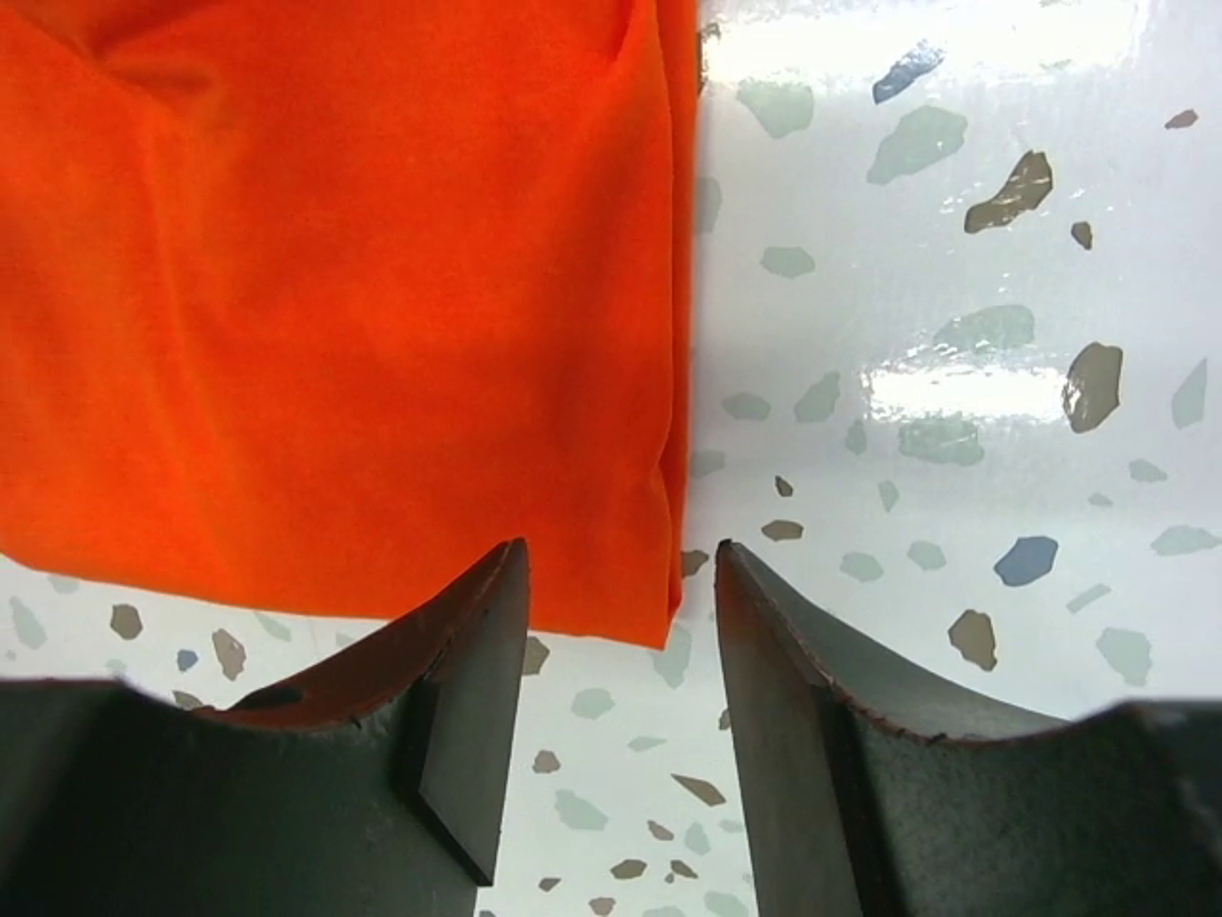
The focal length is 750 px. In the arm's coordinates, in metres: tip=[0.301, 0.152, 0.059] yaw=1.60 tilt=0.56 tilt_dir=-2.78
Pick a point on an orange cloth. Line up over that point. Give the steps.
Orange cloth: pixel (346, 291)
Going straight down, the gripper lands at: (652, 491)
Error right in the image: about -0.076 m
Error up in the image: about 0.046 m
Image right, in the arm's axes = (cos(yaw), sin(yaw)) = (cos(1.60), sin(1.60)) = (-0.029, 1.000)
Image up, in the arm's axes = (-sin(yaw), cos(yaw)) = (-1.000, -0.029)
Move = error right * image right + error up * image up = -0.076 * (-0.029, 1.000) + 0.046 * (-1.000, -0.029) = (-0.044, -0.077) m
Goal = tip + move = (0.301, 0.152) + (-0.044, -0.077) = (0.257, 0.075) m
Length of the move = sqrt((-0.044)^2 + (-0.077)^2) = 0.089 m
Lined up to begin with (within 0.02 m)? 0.089 >= 0.02, so no
